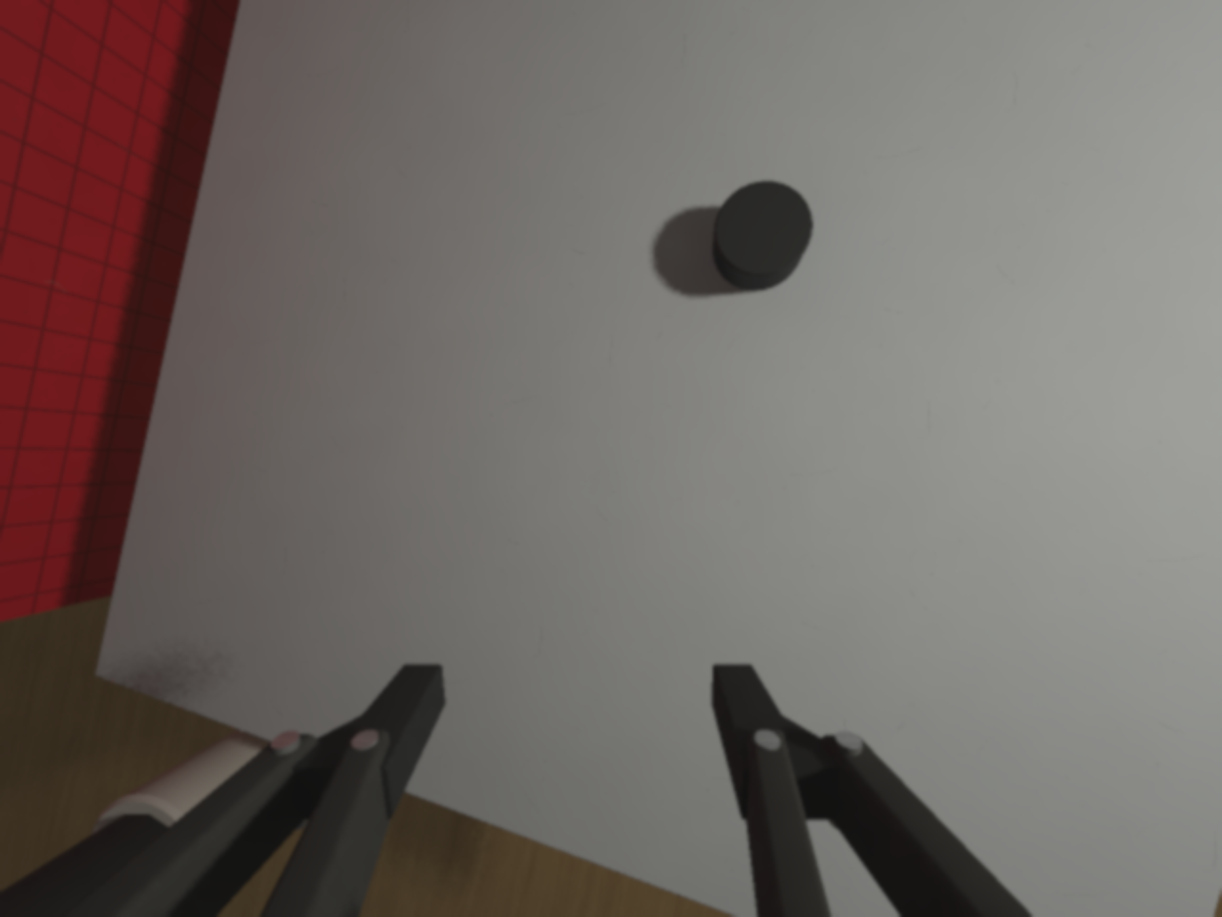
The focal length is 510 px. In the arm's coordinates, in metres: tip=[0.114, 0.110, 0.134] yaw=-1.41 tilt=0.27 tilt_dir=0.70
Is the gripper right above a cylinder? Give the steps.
Cylinder: pixel (760, 235)
Going straight down, the gripper lands at: (644, 553)
Gap right in the image ≈ 0.065 m
Gap up in the image ≈ 0.172 m
Image right, in the arm's axes = (cos(yaw), sin(yaw)) = (cos(-1.41), sin(-1.41)) = (0.160, -0.987)
Image up, in the arm's axes = (-sin(yaw), cos(yaw)) = (0.987, 0.160)
Move = gap right · image right + gap up · image up = 0.065 · (0.160, -0.987) + 0.172 · (0.987, 0.160) = (0.180, -0.037) m
Target = tip + move = (0.114, 0.110) + (0.180, -0.037) = (0.294, 0.073) m
Distance to move = √(0.180² + (-0.037)²) = 0.184 m
Lined up (within 0.02 m)? 0.184 ≥ 0.02, so no
